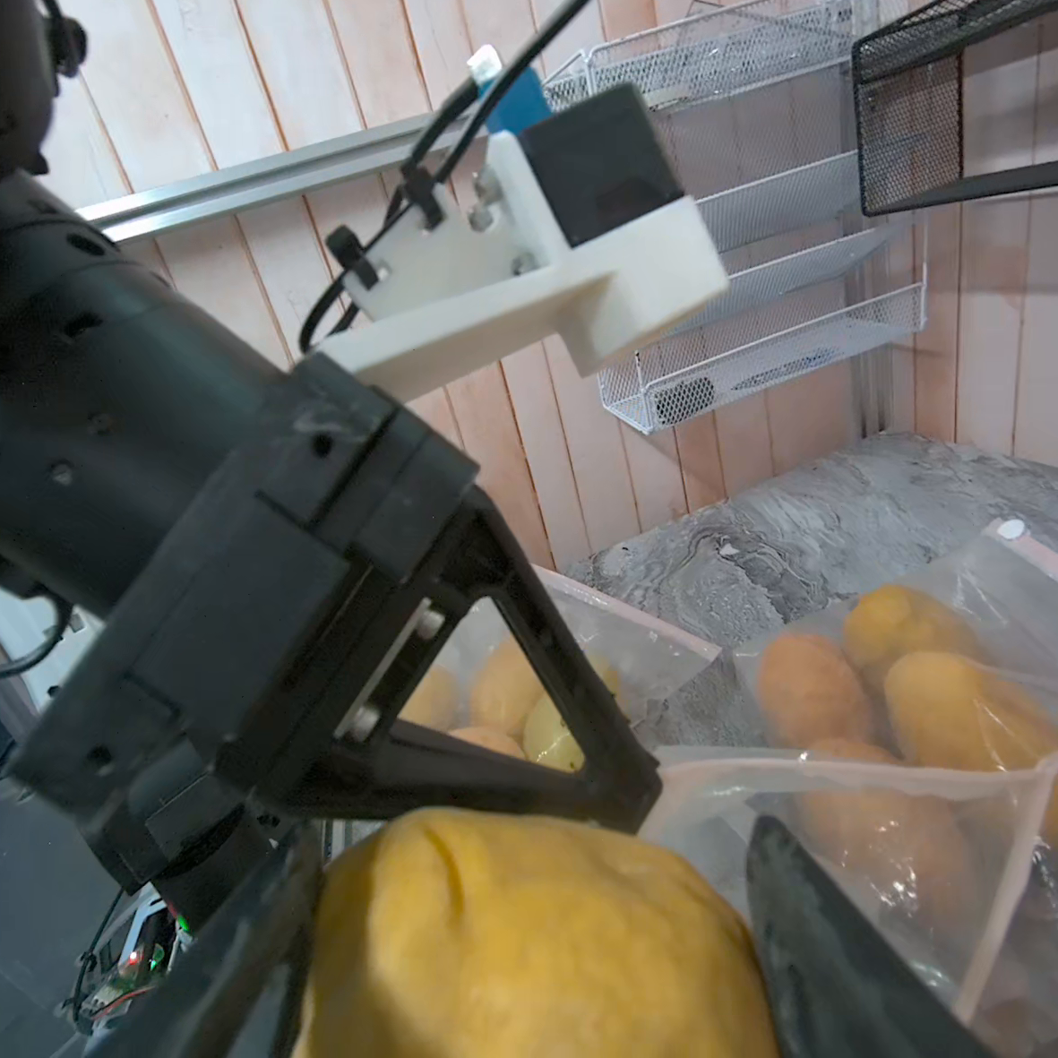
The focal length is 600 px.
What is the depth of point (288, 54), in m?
0.555
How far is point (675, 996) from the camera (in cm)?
7.3
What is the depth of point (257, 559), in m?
0.087
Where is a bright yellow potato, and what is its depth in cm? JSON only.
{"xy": [511, 936], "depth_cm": 7.5}
